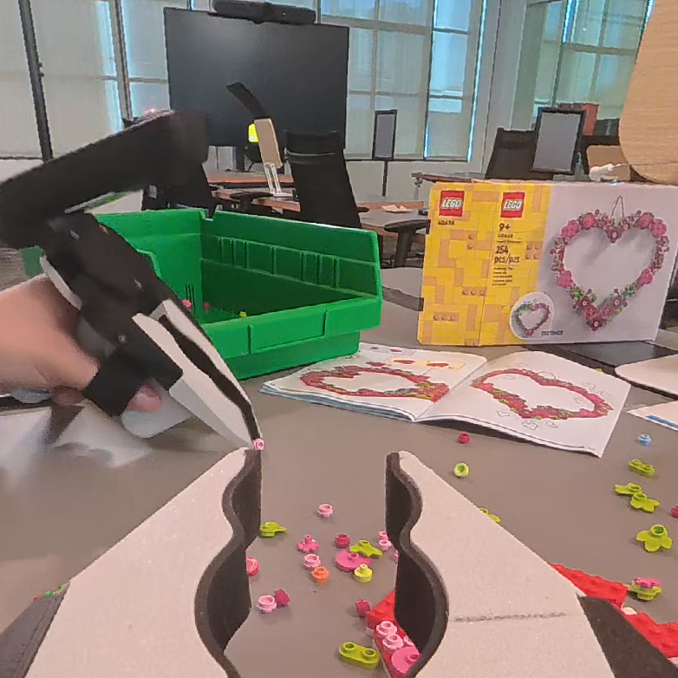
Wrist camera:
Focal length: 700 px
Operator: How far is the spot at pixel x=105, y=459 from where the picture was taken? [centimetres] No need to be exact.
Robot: Approximately 41 cm.
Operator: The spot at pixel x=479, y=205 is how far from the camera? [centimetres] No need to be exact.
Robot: It's roughly 66 cm from the lens.
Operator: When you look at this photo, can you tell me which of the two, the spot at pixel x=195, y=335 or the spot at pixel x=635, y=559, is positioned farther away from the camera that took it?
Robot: The spot at pixel x=195, y=335 is more distant.
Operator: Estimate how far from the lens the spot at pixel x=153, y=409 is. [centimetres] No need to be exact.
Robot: Looks like 41 cm.
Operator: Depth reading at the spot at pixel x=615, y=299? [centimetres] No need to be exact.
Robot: The spot at pixel x=615, y=299 sits about 71 cm away.
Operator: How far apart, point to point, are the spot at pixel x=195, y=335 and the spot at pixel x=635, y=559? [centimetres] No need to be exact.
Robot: Around 28 cm, point to point.
